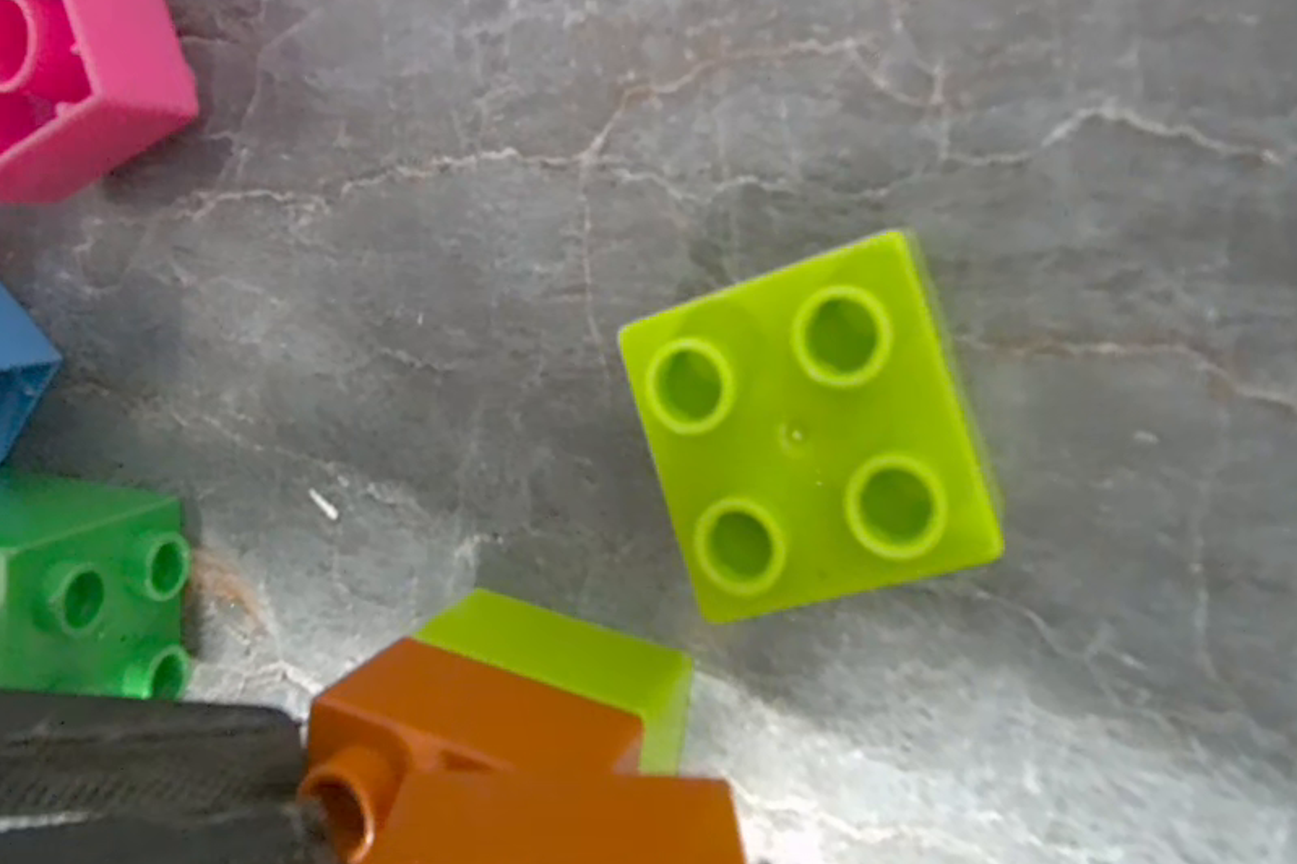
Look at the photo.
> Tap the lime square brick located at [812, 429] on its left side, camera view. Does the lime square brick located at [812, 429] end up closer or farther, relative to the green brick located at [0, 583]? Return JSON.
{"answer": "farther"}
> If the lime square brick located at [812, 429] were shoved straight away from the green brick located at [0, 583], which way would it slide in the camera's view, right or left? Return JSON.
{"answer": "right"}
